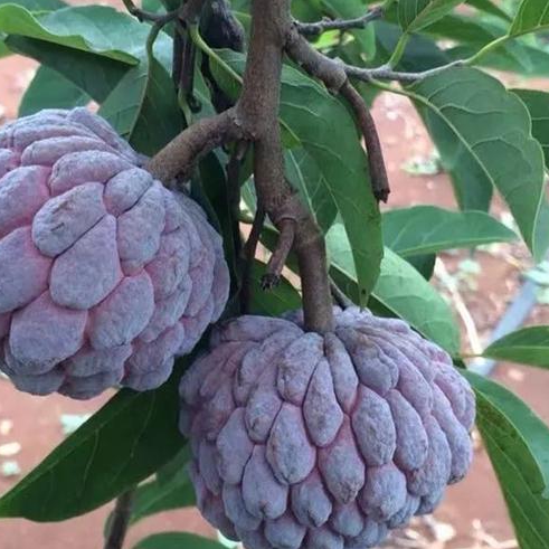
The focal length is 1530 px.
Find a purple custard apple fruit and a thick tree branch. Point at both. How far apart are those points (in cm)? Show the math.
Purple custard apple fruit: pixel (323, 435), depth ~ 44.5 cm
Thick tree branch: pixel (193, 147), depth ~ 44.9 cm
Offset across the image ~ 9.2 cm
Depth offset = 44.9 - 44.5 = 0.4 cm
Total distance = sqrt(offset across the image**2 + depth offset**2) = sqrt(9.2**2 + 0.4**2) = 9.2 cm
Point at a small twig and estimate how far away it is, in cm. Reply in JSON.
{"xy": [350, 95], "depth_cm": 46.4}
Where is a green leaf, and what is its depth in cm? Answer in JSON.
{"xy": [100, 457], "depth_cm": 53.5}
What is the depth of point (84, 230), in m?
0.417
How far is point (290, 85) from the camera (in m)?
0.463
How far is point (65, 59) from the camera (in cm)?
51.4
